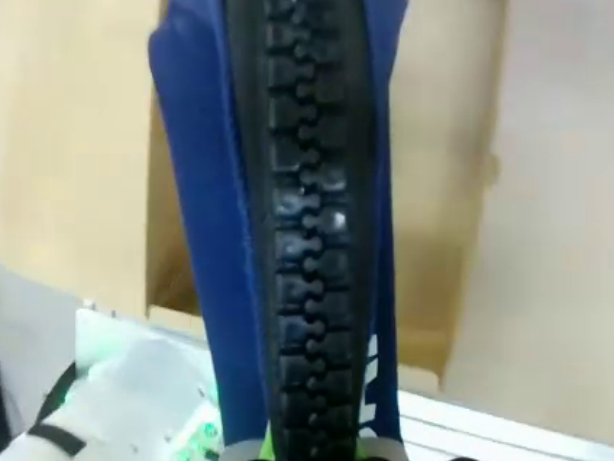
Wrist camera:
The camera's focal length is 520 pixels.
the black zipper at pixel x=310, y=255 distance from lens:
3.9 in
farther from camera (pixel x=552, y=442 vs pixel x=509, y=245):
pixel x=552, y=442
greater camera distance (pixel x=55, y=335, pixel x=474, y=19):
pixel x=55, y=335
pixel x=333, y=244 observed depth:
3.9 in
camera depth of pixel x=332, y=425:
4.3 in
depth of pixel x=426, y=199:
13.0 in
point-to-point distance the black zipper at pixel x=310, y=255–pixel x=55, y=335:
69.4 in
